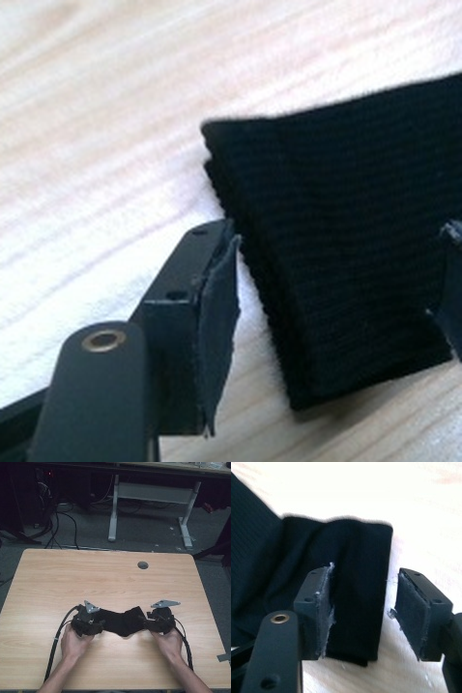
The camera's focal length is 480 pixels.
quick q: the spot at pixel (30,363) farther from cam than the spot at pixel (231,279)? Answer yes or no. Answer: Yes.
Could you figure out which of the spot at pixel (374,102) and the spot at pixel (452,290) is farther away? Answer: The spot at pixel (374,102) is farther.
Next, the distance between the spot at pixel (374,102) and the spot at pixel (231,279). Round it. Answer: Estimated: 3 inches.
How far back from the lens is the spot at pixel (253,149)? Round it. Answer: Roughly 5 inches.
